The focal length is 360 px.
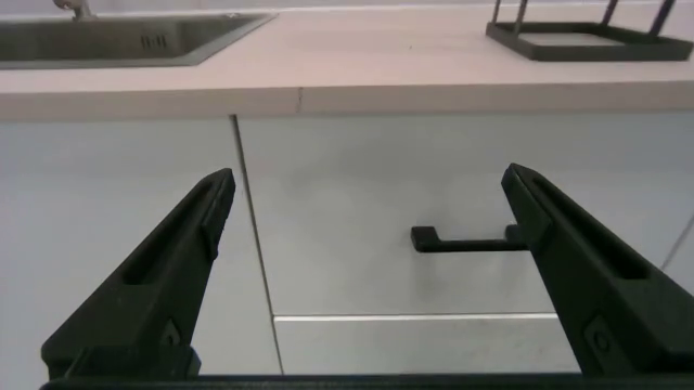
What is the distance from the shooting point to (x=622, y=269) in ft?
0.27

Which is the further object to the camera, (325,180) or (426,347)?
(426,347)

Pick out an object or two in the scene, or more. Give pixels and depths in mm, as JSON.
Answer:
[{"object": "top drawer handle", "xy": [466, 246], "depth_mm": 278}]

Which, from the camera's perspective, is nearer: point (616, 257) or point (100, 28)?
point (616, 257)

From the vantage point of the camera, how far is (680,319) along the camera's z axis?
0.224 feet

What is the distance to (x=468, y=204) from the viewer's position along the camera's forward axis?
10.58 inches

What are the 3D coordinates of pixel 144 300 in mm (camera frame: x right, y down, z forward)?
(-42, 21, 74)

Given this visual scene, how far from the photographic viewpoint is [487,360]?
37.0 cm

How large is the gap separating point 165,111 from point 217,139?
36 mm

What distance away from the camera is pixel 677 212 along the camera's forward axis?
277mm

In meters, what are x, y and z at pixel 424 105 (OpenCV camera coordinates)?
(0.052, -0.061, 0.227)

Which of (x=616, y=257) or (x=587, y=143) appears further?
(x=587, y=143)

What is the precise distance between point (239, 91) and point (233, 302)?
7.60 inches

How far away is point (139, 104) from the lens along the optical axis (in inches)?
8.71

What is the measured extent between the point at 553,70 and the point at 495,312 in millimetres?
216

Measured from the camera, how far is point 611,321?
77mm

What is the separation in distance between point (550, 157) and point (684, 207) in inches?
5.09

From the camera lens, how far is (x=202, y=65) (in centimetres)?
27.4
